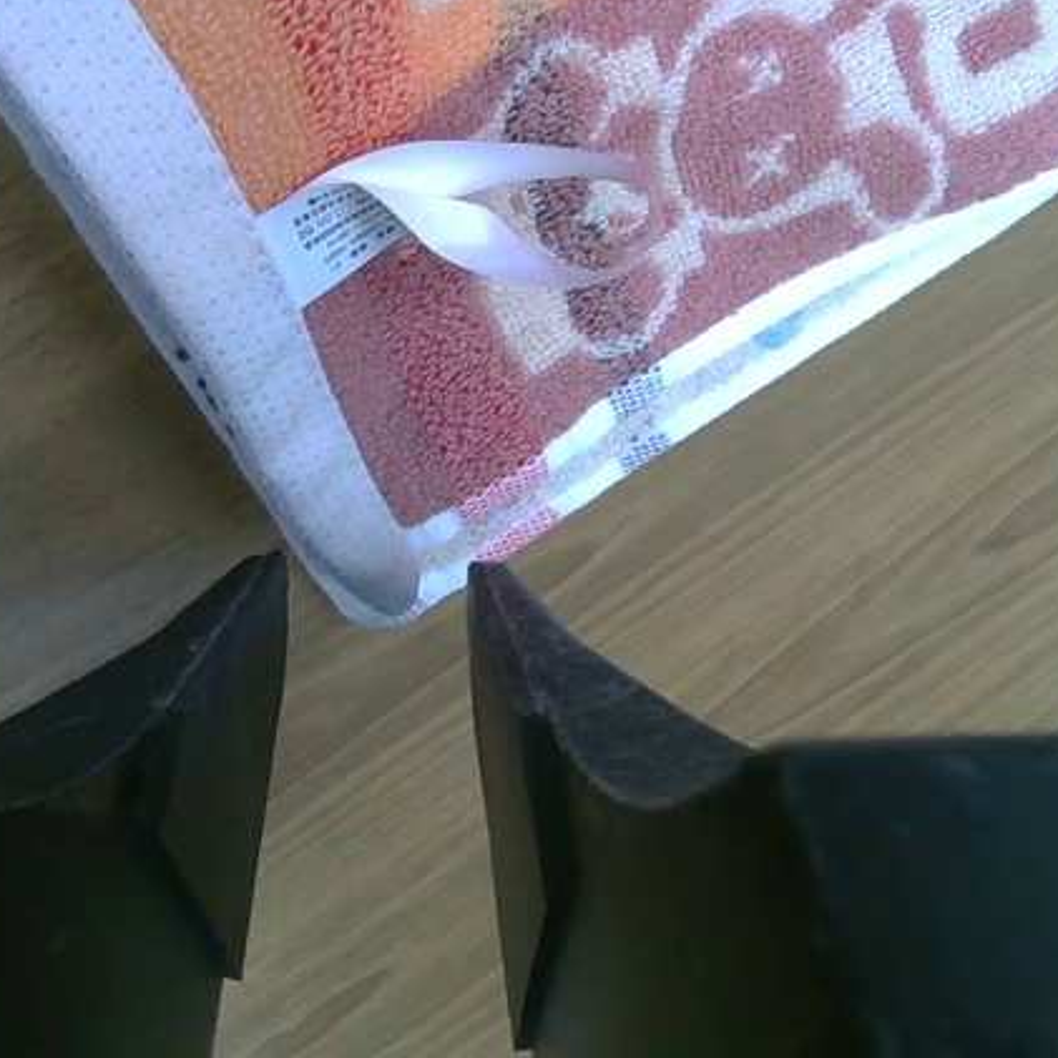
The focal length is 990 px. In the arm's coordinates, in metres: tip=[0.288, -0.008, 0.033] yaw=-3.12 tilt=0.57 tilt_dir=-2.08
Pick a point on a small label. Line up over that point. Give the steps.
Small label: pixel (325, 229)
Spot straight below the gripper: (367, 562)
Error right in the picture ≈ -0.007 m
Error up in the picture ≈ 0.053 m
Picture right, in the arm's axes = (cos(yaw), sin(yaw)) = (cos(-3.12), sin(-3.12)) = (-1.000, -0.022)
Picture up, in the arm's axes = (-sin(yaw), cos(yaw)) = (0.022, -1.000)
Move = error right × picture right + error up × picture up = -0.007 × (-1.000, -0.022) + 0.053 × (0.022, -1.000) = (0.008, -0.053) m
New position = tip + move = (0.288, -0.008) + (0.008, -0.053) = (0.296, -0.061) m
Distance to move = √(0.008² + (-0.053)²) = 0.054 m
Lined up to begin with (within 0.02 m)? 0.054 ≥ 0.02, so no
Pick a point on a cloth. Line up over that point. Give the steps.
Cloth: pixel (863, 54)
Spot straight below the gripper: (367, 562)
Error right in the picture ≈ 0.085 m
Error up in the picture ≈ 0.073 m
Picture right, in the arm's axes = (cos(yaw), sin(yaw)) = (cos(-3.12), sin(-3.12)) = (-1.000, -0.022)
Picture up, in the arm's axes = (-sin(yaw), cos(yaw)) = (0.022, -1.000)
Move = error right × picture right + error up × picture up = 0.085 × (-1.000, -0.022) + 0.073 × (0.022, -1.000) = (-0.083, -0.075) m
New position = tip + move = (0.288, -0.008) + (-0.083, -0.075) = (0.205, -0.083) m
Distance to move = √((-0.083)² + (-0.075)²) = 0.112 m
Lined up to begin with (within 0.02 m)? 0.112 ≥ 0.02, so no
